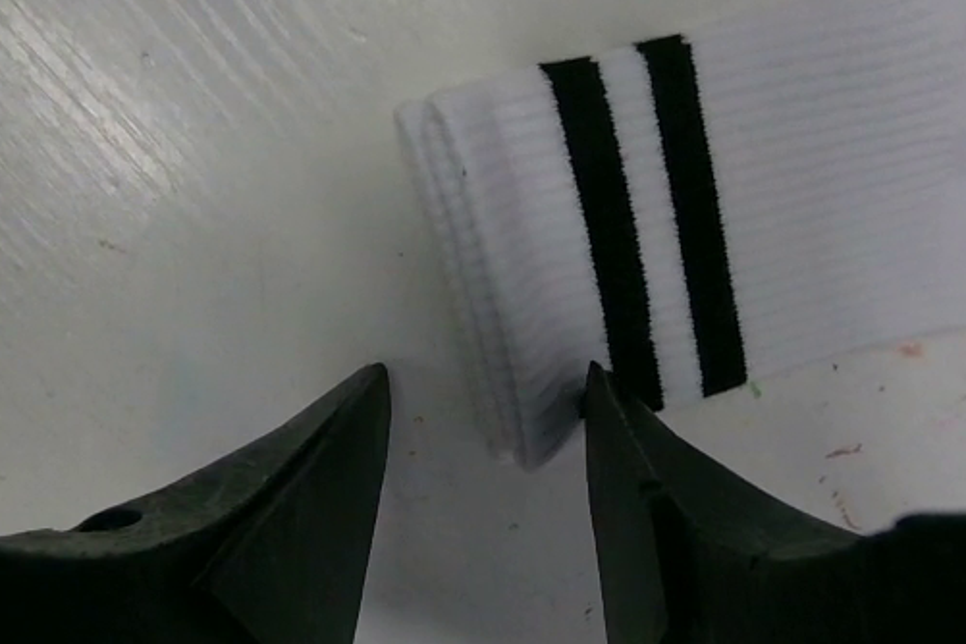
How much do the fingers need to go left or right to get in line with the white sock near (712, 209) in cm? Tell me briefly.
Roughly 4.5 centimeters to the right.
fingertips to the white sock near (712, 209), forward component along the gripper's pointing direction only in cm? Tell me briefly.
Roughly 2.9 centimeters.
